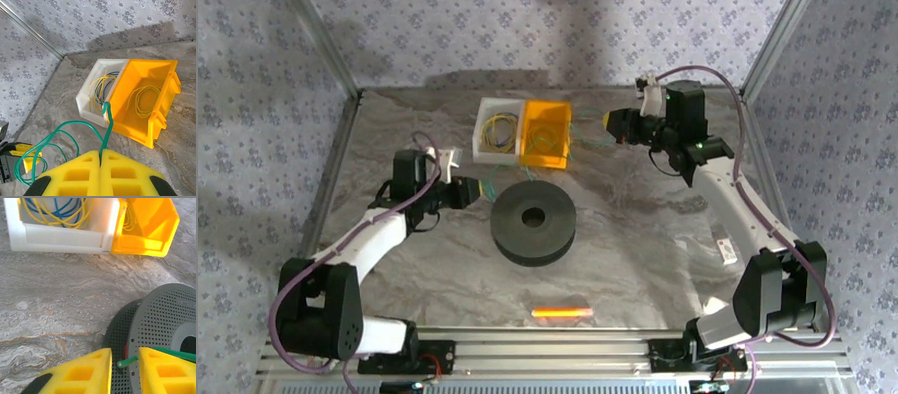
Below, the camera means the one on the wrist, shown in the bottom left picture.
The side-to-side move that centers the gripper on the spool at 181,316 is 74 millimeters right.
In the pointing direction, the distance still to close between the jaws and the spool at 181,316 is 106 millimeters.
